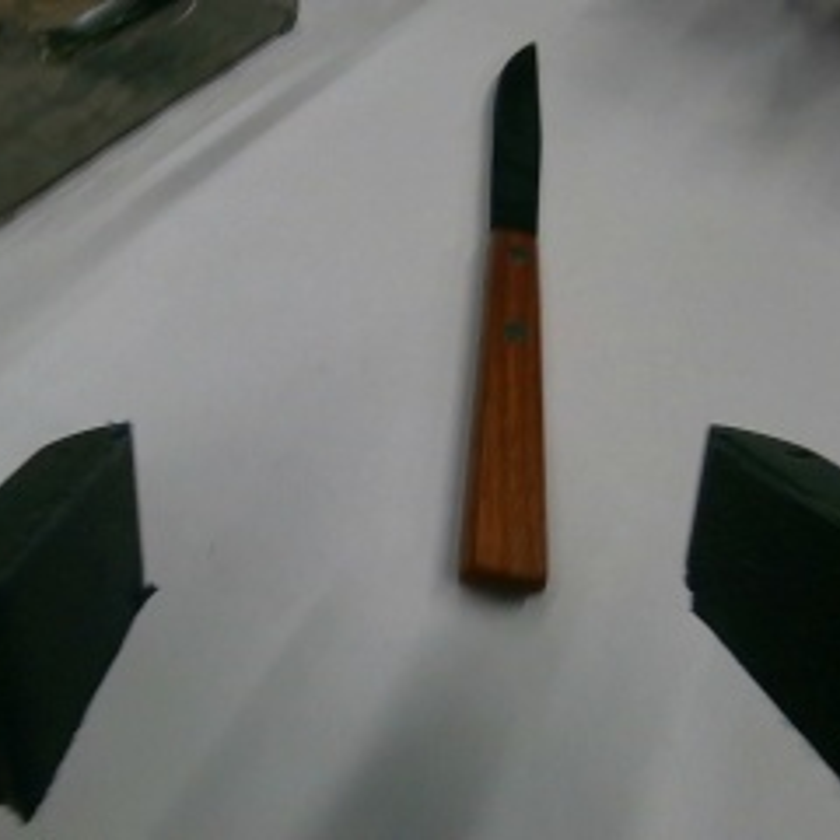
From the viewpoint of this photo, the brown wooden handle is 0.140 metres away.
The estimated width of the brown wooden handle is 0.014 metres.
